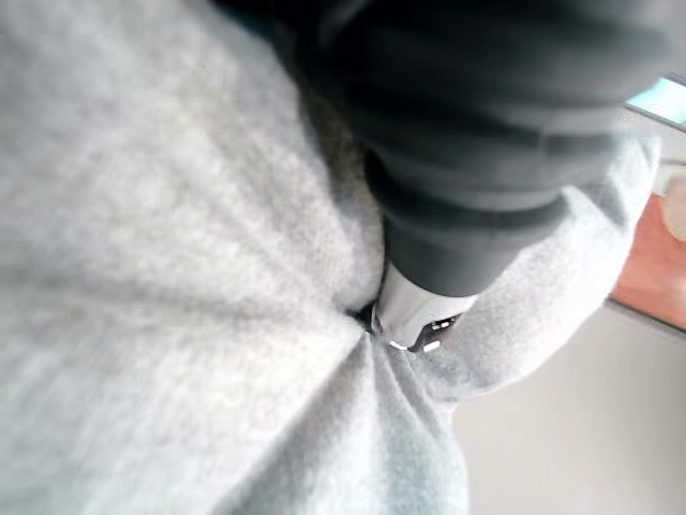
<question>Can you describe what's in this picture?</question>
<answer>A dark ribbed gripper with a silvery tip is pressed into a bunched-up piece of light grey fabric, with a pale surface and something reddish-orange off to the right.</answer>
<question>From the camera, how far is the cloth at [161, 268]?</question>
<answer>5.4 centimetres</answer>
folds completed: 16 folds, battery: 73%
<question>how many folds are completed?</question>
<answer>16 folds have been completed.</answer>
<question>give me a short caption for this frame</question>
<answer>Gripper pinching light grey fabric</answer>
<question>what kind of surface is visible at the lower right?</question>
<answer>It's a plain, pale grey surface.</answer>
